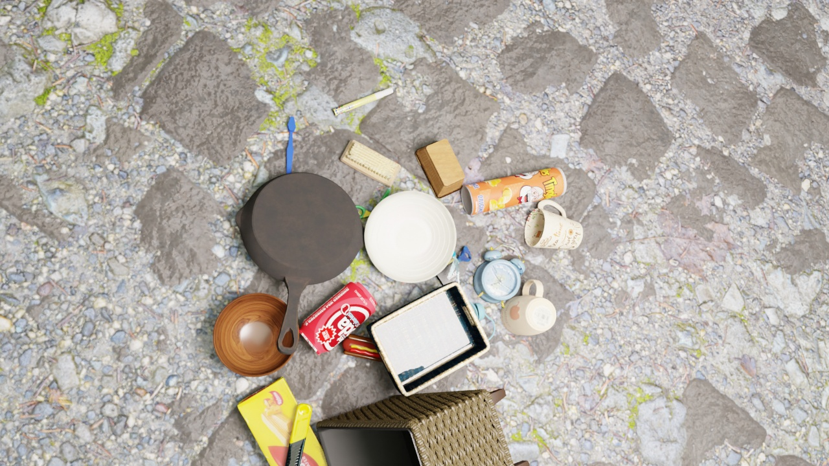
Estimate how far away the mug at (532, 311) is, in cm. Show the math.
Opposite edges: (529, 279), (529, 335)
Real size parallel to the image plane ≈ 11.2 cm
Apparent size = 335 − 279 = 56 px
Focal length ≈ 590 px
Depth = focal length × real size / apparent size = 590 × 11.2 / 56 = 118.0 cm
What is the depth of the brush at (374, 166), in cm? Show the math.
Opposite edges: (344, 148), (396, 177)
Real size parallel to the image plane ≈ 11.9 cm
Apparent size = √((396 − 344)² + (177 − 148)²) = 60 px
Depth = focal length × real size / apparent size = 590 × 11.9 / 60 = 117.0 cm
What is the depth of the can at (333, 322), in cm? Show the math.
Opposite edges: (308, 343), (368, 291)
Real size parallel to the image plane ≈ 14.9 cm
Apparent size = √((368 − 308)² + (343 − 291)²) = 79 px
Depth = focal length × real size / apparent size = 590 × 14.9 / 79 = 111.3 cm
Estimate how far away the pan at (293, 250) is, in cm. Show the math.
Opposite edges: (247, 200), (295, 349)
Real size parallel to the image plane ≈ 28.6 cm
Apparent size = √((295 − 247)² + (349 − 200)²) = 157 px
Depth = focal length × real size / apparent size = 590 × 28.6 / 157 = 107.5 cm
